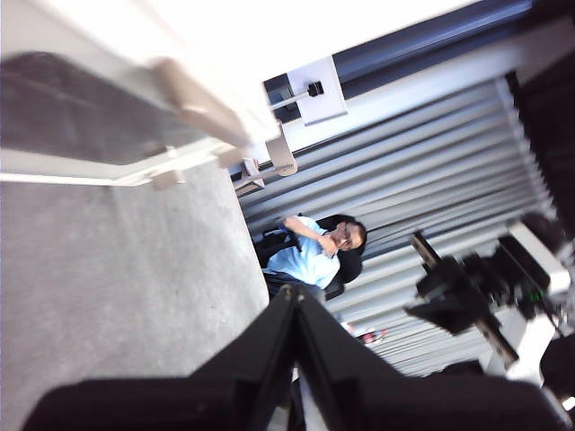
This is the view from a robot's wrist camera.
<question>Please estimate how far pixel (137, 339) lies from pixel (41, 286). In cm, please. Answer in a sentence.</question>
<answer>distance from pixel (137, 339) to pixel (41, 286) is roughly 12.1 cm</answer>
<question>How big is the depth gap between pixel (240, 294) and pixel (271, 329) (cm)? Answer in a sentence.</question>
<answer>The depth gap between pixel (271, 329) and the farther pixel (240, 294) is 66.4 cm.</answer>
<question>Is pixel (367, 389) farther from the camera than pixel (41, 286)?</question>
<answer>No.</answer>
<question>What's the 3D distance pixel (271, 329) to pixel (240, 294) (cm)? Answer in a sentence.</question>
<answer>A straight line from pixel (271, 329) to pixel (240, 294) would be 68.2 cm long.</answer>
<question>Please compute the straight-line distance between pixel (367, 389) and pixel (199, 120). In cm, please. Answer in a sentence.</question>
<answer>Pixel (367, 389) and pixel (199, 120) sit about 19.2 cm from each other.</answer>
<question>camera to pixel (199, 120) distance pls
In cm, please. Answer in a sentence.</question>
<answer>Seen from the camera, pixel (199, 120) lies at a depth of 22.1 cm.</answer>
